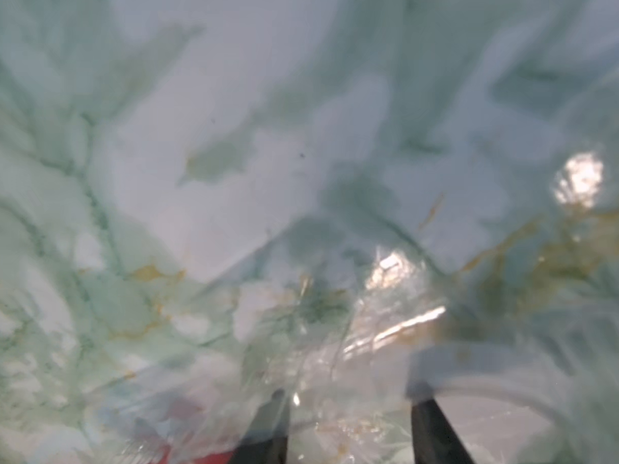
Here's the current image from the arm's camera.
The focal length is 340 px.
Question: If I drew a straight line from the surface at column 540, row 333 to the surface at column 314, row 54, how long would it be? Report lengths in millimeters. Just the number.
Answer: 73

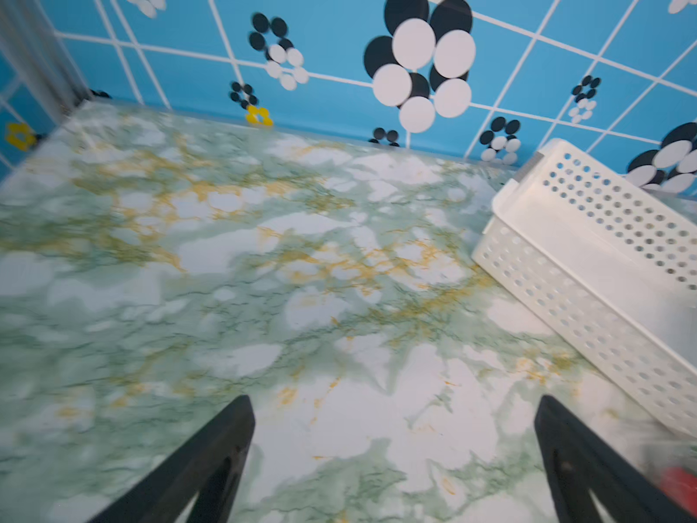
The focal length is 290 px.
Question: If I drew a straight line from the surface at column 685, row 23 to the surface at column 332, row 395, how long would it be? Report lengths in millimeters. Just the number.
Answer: 598

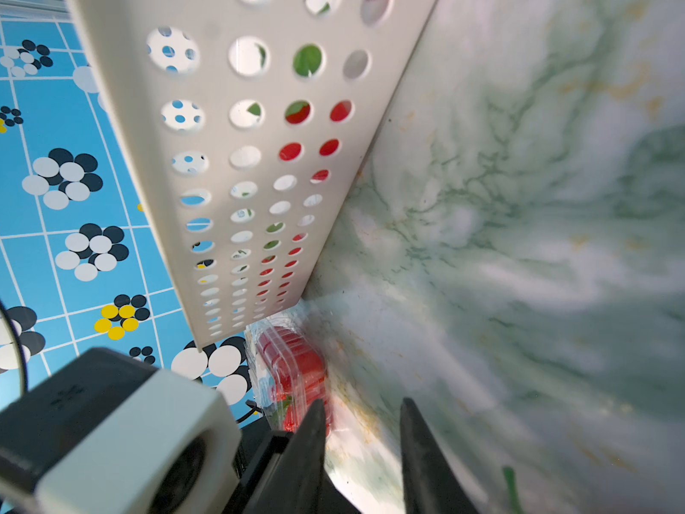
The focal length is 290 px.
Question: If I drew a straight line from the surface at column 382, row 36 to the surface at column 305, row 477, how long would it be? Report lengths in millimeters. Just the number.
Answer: 115

